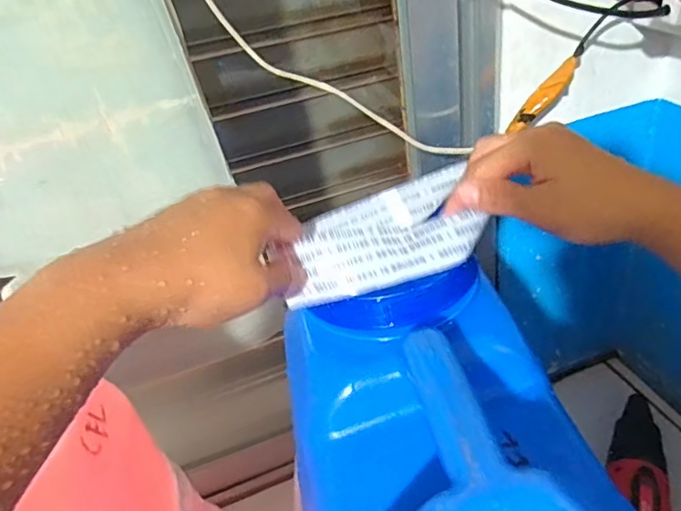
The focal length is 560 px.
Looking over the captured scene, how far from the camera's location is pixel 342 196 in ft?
2.844

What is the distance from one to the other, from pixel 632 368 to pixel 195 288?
0.722 m

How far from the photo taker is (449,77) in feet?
1.689

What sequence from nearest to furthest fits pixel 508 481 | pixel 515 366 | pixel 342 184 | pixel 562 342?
pixel 508 481 → pixel 515 366 → pixel 562 342 → pixel 342 184

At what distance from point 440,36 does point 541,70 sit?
0.349ft

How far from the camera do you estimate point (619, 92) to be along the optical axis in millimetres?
579

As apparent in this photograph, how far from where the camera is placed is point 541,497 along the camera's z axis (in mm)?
219

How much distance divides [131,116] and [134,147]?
26mm

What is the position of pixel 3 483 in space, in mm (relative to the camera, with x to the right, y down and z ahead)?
(-112, 76, 196)

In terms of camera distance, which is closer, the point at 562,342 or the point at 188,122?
the point at 188,122

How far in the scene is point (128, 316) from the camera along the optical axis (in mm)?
239

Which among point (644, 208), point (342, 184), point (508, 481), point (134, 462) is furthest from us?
point (342, 184)

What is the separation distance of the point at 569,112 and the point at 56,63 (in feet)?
1.519

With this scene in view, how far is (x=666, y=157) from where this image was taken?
58.8 cm

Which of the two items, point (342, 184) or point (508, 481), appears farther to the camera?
point (342, 184)

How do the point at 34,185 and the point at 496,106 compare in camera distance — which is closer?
the point at 34,185

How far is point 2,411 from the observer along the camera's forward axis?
0.200 m

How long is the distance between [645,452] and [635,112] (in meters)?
0.393

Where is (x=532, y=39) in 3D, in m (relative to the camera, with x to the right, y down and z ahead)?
(0.178, -0.197, 0.500)

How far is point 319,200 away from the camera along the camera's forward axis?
2.828 feet

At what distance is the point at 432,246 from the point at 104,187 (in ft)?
0.979

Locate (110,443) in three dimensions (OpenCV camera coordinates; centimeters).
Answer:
(-14.4, 12.0, 36.6)

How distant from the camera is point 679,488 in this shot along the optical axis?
63.0 centimetres
